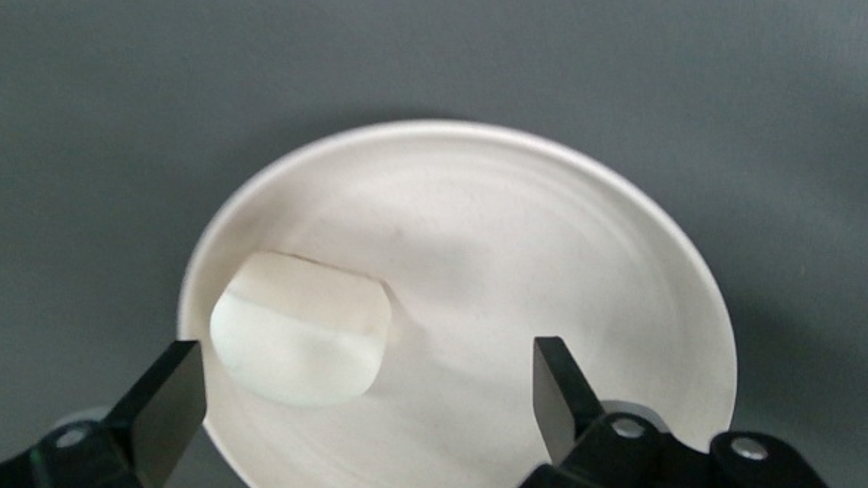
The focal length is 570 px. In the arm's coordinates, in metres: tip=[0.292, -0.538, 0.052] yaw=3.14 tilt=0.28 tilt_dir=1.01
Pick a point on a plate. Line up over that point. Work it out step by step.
Plate: pixel (500, 236)
Going straight down, the gripper lands at: (400, 281)
Offset right in the picture ~ 0.037 m
Offset up in the picture ~ 0.021 m
Picture right, in the arm's axes = (cos(yaw), sin(yaw)) = (cos(3.14), sin(3.14)) = (-1.000, 0.002)
Picture up, in the arm's axes = (-sin(yaw), cos(yaw)) = (-0.002, -1.000)
Move = offset right * picture right + offset up * picture up = 0.037 * (-1.000, 0.002) + 0.021 * (-0.002, -1.000) = (-0.037, -0.021) m
Goal = tip + move = (0.292, -0.538) + (-0.037, -0.021) = (0.255, -0.559) m
Distance to move = sqrt((-0.037)**2 + (-0.021)**2) = 0.043 m
Already lined up (within 0.02 m)? 0.043 >= 0.02, so no
